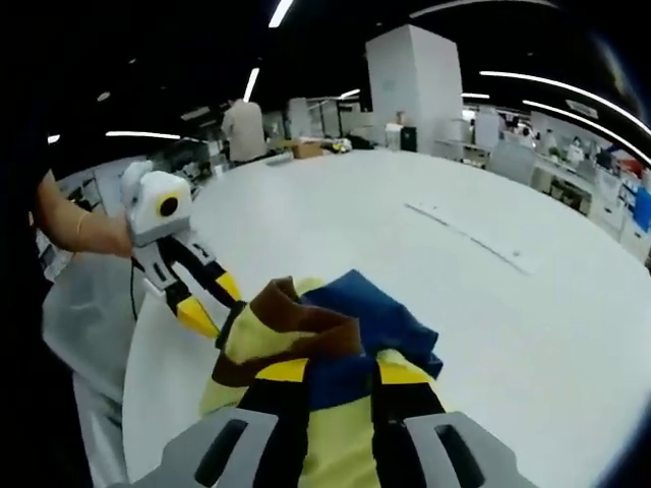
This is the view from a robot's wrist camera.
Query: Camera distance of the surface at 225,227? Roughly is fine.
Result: 47cm
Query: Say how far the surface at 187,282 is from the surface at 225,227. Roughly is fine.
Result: 20cm
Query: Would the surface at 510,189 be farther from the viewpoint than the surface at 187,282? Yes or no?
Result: yes
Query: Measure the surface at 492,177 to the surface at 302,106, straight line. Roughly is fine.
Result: 596cm
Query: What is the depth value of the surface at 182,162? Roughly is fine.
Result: 432cm
